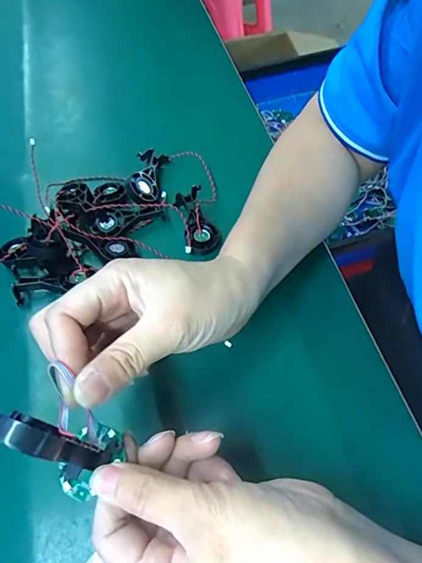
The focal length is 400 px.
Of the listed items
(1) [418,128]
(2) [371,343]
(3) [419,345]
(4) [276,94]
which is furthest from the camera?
(4) [276,94]

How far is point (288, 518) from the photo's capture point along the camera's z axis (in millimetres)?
153

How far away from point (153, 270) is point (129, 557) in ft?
0.44

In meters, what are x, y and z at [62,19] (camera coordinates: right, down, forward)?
(-0.216, -0.383, 0.624)

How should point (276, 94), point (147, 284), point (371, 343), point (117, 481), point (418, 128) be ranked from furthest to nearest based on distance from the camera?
1. point (276, 94)
2. point (371, 343)
3. point (418, 128)
4. point (147, 284)
5. point (117, 481)

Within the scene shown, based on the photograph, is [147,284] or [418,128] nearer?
[147,284]

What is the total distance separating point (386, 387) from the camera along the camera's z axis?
27.0 centimetres

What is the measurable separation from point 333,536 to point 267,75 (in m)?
0.83

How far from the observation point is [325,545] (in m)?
0.15

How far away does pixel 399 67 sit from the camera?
0.25 metres

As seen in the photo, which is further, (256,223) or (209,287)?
(256,223)

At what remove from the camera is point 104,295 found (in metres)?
0.21

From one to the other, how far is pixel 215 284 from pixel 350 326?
0.14m

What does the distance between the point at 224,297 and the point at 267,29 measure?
5.065 ft

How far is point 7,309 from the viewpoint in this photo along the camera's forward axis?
0.32 meters

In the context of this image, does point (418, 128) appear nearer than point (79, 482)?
No

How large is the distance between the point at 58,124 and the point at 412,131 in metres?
0.42

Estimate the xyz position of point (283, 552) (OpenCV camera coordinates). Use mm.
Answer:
(28, 104, 148)

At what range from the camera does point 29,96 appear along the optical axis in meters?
0.49

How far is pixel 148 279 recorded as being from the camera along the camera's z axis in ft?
0.70

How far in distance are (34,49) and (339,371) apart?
21.43 inches

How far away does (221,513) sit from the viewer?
0.512 feet

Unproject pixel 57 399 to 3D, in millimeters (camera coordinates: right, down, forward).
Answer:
(-105, 82, 280)
